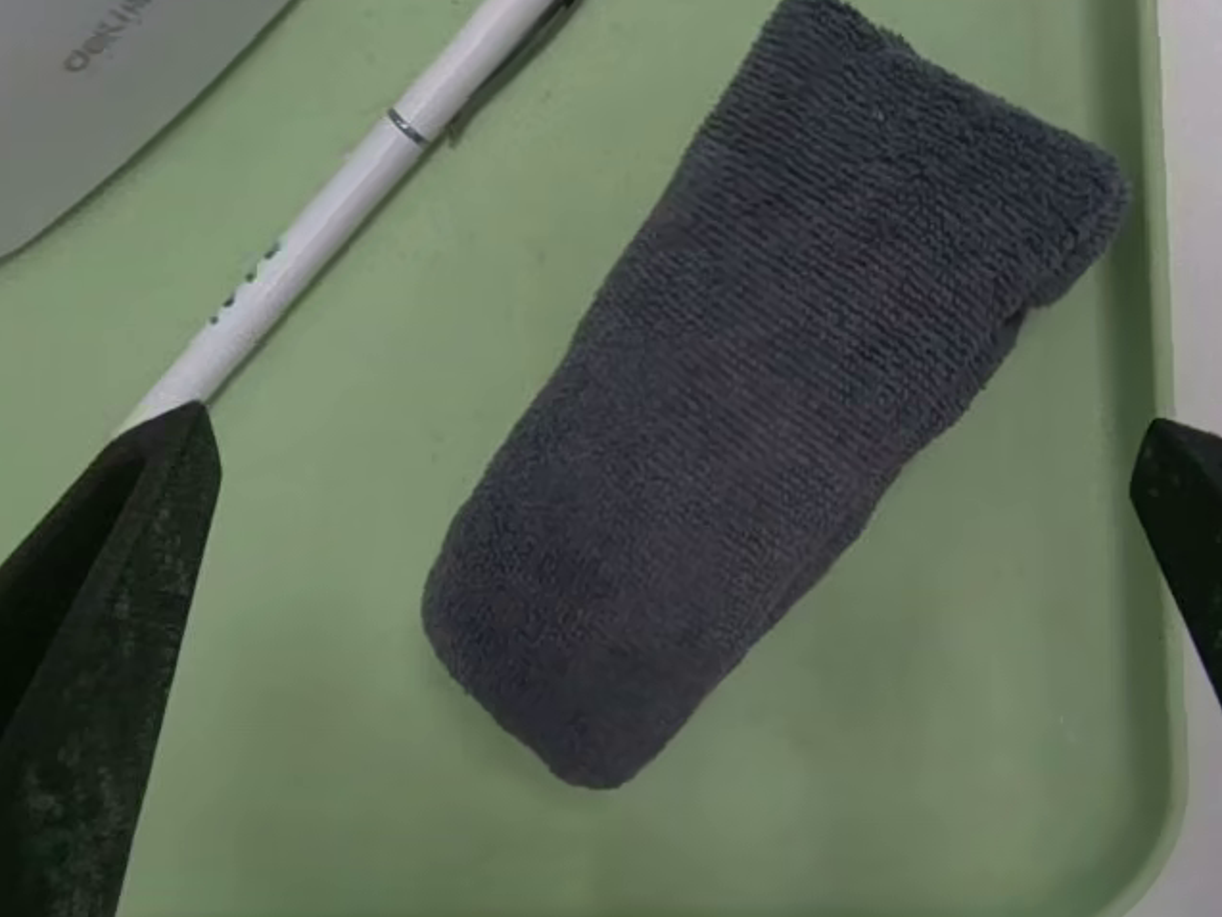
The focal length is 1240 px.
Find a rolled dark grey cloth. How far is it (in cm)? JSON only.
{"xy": [768, 367], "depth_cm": 17.2}
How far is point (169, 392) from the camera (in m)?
0.232
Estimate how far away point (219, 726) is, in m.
0.247
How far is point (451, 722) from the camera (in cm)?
23.7
